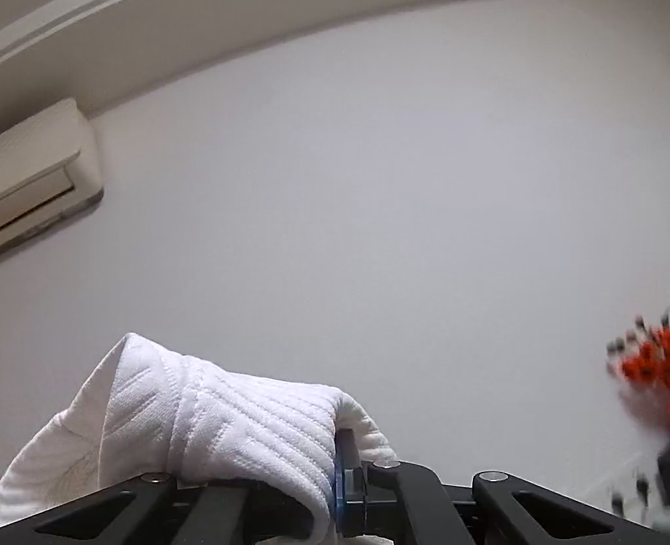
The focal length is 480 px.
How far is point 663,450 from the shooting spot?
3.260 feet

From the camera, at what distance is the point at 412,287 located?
3.899 ft

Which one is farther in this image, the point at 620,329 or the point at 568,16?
the point at 568,16

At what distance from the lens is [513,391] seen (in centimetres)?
109.1

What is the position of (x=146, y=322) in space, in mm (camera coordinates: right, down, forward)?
(-471, 118, 1170)

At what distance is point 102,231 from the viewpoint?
126.7cm

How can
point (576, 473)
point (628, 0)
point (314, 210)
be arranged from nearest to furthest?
point (576, 473) → point (314, 210) → point (628, 0)

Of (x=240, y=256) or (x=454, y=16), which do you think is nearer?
(x=240, y=256)

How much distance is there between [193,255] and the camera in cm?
123.5

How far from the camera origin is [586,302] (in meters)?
1.16

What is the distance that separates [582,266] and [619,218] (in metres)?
0.22

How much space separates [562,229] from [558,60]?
0.68m

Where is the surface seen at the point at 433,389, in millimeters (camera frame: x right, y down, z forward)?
(229, 266, 1102)

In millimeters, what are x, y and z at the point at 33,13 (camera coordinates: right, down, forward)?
(-853, -777, 1086)

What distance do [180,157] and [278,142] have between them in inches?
11.10

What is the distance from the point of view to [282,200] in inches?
50.58

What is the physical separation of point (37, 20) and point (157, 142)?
1.800 ft

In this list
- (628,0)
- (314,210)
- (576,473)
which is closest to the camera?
(576,473)

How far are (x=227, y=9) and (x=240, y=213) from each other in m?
0.65

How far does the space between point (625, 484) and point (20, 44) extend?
199.2cm

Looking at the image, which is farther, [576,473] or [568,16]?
[568,16]

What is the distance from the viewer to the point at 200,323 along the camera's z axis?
3.831ft

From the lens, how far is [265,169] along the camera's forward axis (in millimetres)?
1322
